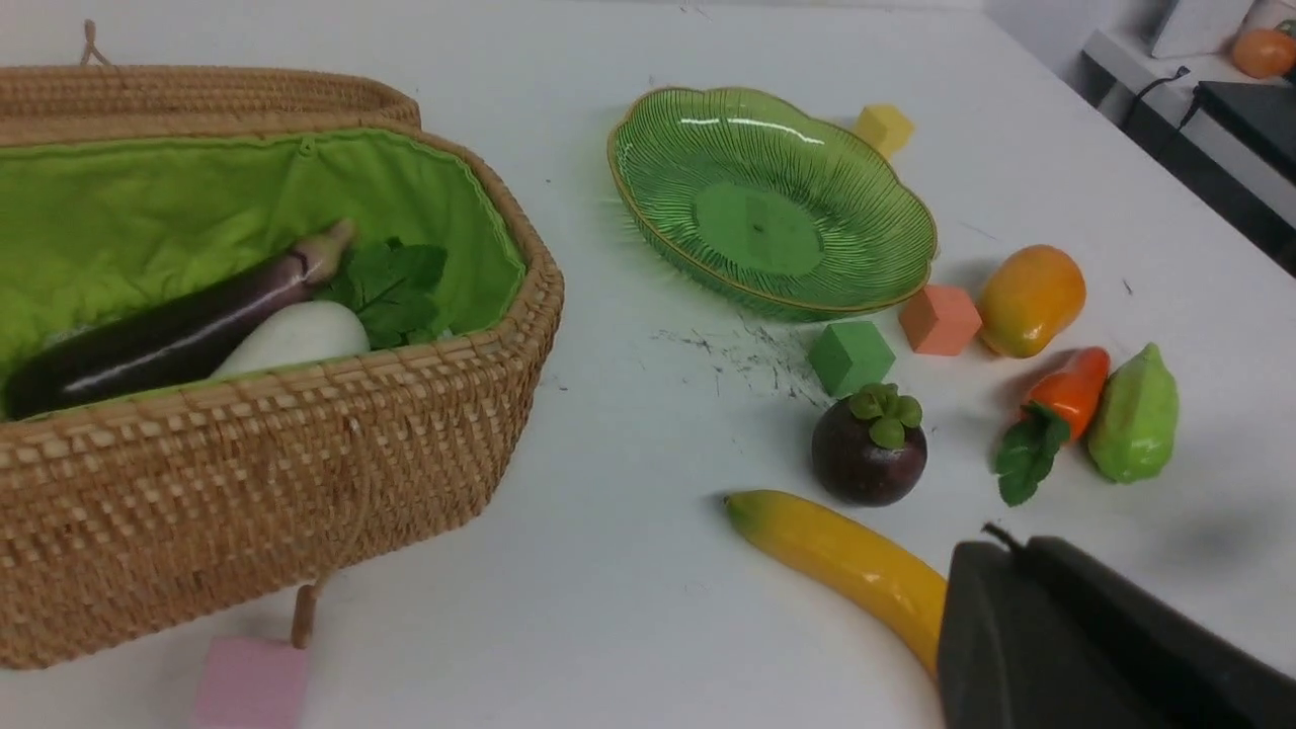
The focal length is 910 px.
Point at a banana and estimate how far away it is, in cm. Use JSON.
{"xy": [825, 545], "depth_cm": 46.6}
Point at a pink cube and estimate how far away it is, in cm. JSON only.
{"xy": [254, 674], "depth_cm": 34.2}
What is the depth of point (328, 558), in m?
0.392
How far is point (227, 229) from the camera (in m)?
0.438
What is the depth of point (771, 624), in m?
0.462
